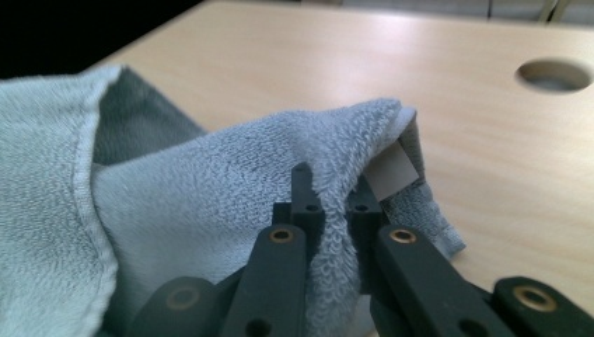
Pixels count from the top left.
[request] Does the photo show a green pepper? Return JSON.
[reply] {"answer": false}
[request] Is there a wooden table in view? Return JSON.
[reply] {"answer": true}
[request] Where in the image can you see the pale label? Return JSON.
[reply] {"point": [392, 172]}
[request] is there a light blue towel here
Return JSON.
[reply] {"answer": true}
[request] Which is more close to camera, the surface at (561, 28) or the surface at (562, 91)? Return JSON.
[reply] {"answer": "surface at (562, 91)"}
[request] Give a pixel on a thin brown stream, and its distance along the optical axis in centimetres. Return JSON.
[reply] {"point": null, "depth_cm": null}
